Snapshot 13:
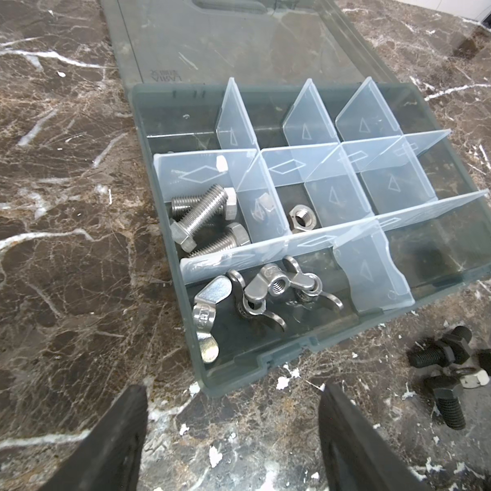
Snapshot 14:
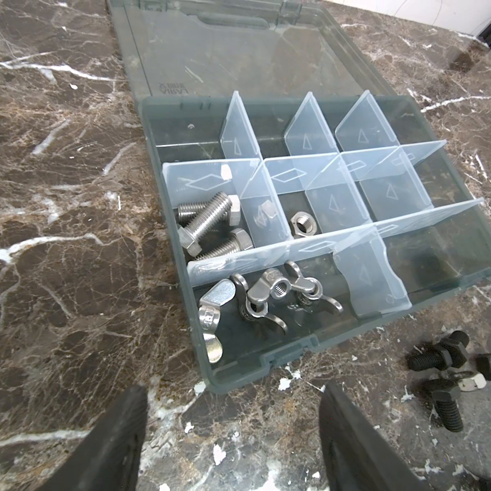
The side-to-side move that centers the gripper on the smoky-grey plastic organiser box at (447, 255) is 234 millimetres to the right.
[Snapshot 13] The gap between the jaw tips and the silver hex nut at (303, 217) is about 182 millimetres.
